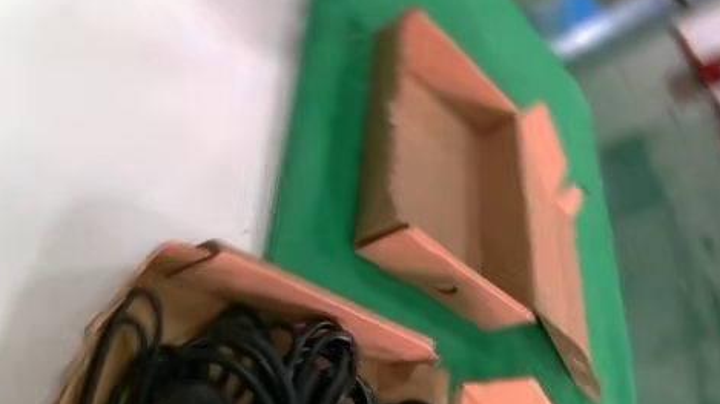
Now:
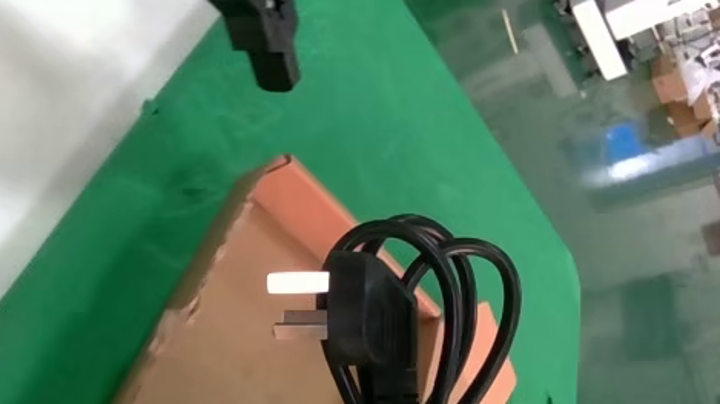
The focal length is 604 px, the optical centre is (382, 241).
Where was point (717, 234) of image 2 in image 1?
[679, 81]
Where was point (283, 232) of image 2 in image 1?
[407, 67]
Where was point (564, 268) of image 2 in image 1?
[576, 95]
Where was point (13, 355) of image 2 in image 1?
[310, 140]
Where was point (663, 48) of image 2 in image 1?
out of view
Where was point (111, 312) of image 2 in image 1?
[342, 117]
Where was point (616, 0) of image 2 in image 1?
out of view
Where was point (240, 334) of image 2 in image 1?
[404, 133]
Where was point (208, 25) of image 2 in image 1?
out of view
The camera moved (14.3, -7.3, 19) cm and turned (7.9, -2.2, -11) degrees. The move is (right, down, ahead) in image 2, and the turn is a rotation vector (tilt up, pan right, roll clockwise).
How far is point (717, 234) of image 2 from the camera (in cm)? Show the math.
Same point in image 1: (679, 81)
Lens distortion: small
With the camera's turn undone = (679, 81) rotated by (-7.9, 2.2, 11) degrees = (719, 226)
Disparity in y = 226 - 234 = -8 px, too small to triangulate
Depth ≈ 549.9 cm
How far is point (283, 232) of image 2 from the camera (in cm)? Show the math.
Same point in image 1: (407, 67)
Lens distortion: small
With the camera's turn undone = (407, 67) rotated by (-7.9, 2.2, 11) degrees = (453, 163)
Disparity in x = 453 - 283 = 170 px
Pixels from centre = 453 - 382 = 71 px
Depth = (focal length · move right - pixels from centre · move ahead) / disparity = (604 · 14.3 - 71 · 19) / 170 = (8637.2 - 1349) / 170 = 7288.2 / 170 = 42.9 cm
